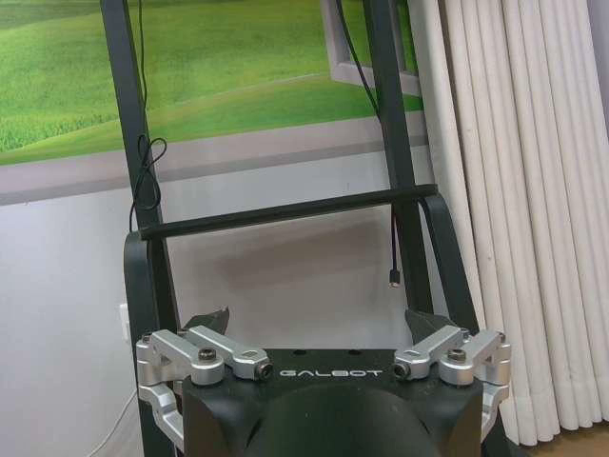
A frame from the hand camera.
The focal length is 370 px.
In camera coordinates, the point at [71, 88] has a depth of 81.6 centimetres.
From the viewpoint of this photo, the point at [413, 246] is 80.2 centimetres away.
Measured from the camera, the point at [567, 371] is 80.0 centimetres away.
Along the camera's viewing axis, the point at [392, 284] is 76.0 centimetres out.
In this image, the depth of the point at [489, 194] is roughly 78.5 centimetres.
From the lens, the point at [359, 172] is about 89.8 centimetres away.
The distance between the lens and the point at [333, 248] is 89.3 centimetres.
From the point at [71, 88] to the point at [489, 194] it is 93.9 centimetres.
